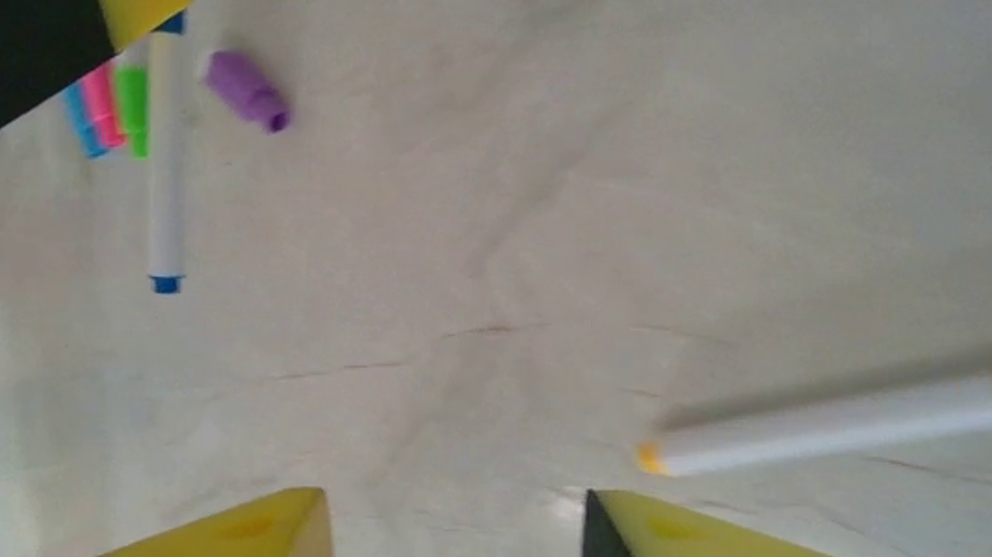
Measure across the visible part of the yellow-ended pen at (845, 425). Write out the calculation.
True size ≈ 1.1 cm
Opposite edges: (841, 397), (850, 450)
Apparent size = sqrt((850 - 841)^2 + (450 - 397)^2) = 54 px
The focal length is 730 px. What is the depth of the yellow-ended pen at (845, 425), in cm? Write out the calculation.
Depth = focal length * true size / apparent size = 730 * 1.1 / 54 = 14.9 cm
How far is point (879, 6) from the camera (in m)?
0.132
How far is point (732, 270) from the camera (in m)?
0.157
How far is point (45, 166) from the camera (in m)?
0.360
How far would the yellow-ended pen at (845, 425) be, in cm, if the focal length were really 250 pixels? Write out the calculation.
Depth = focal length * true size / apparent size = 250 * 1.1 / 54 = 5.1 cm
